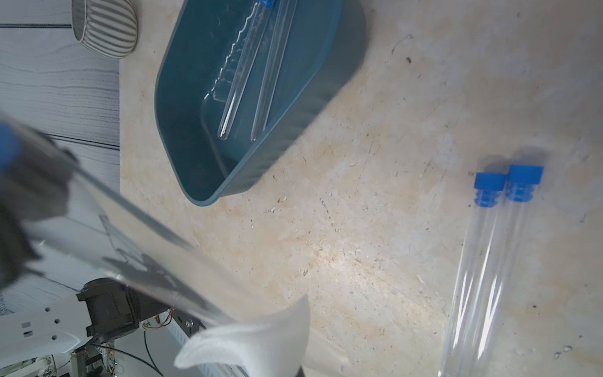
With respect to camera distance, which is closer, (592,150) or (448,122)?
(592,150)

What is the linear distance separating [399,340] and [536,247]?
0.119 metres

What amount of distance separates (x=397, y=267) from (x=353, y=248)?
40 mm

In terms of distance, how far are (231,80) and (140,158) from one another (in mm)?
296

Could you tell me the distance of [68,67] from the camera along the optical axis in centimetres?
48.3

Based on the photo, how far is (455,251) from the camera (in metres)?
0.198

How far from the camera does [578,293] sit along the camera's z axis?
16.1 cm

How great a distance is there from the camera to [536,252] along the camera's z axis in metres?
0.172

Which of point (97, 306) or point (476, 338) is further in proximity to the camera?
point (97, 306)

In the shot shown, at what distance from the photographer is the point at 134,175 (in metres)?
0.522

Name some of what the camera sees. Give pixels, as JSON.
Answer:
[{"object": "white cloth", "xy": [263, 349]}]

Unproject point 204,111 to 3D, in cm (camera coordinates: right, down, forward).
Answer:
(-12.6, -9.1, 34.5)

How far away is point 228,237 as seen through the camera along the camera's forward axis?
1.166ft

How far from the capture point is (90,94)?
1.688 ft

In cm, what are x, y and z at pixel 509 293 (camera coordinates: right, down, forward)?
(13.8, 6.5, 18.0)

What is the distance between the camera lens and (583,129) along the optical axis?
16.1cm

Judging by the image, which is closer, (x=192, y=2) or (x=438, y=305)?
(x=438, y=305)

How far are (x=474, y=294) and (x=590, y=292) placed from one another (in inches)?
2.21
